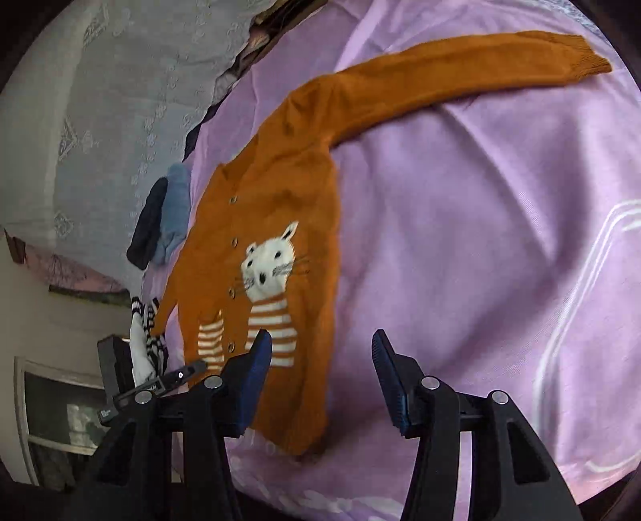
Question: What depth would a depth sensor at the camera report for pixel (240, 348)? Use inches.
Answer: The depth is 8.9 inches.

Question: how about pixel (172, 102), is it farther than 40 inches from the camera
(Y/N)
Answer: N.

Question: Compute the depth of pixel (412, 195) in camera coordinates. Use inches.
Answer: 5.5 inches.

